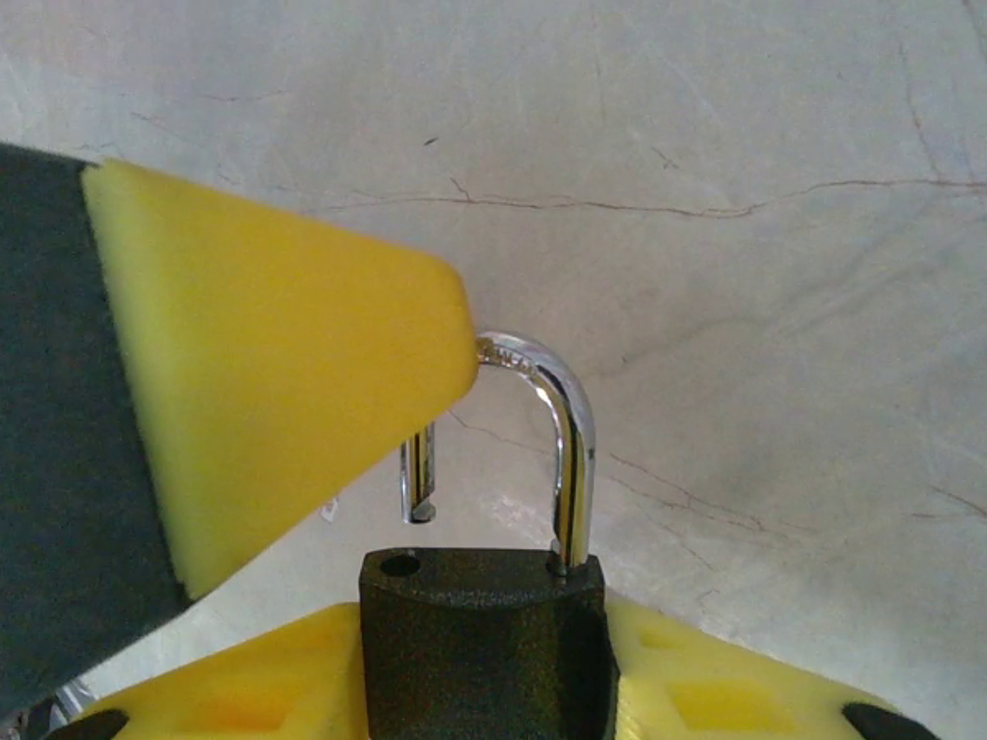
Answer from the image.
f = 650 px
Need depth of the lock seen at (479, 658) from the camera. I need it in cm. Answer: 8 cm
